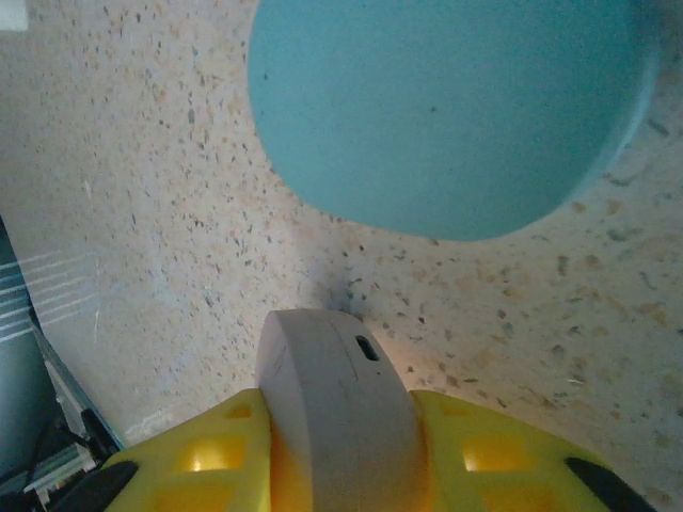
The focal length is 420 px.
Query: Would it be wrong to say the part of the teal charging case near <448, 107> is in the left half of the picture?
Result: Yes.
Query: If you guide a person facing the camera toward the teal charging case near <448, 107> by clock directions, with 12 straight ahead, is it closer to 9 o'clock or 3 o'clock?
Result: 9 o'clock.
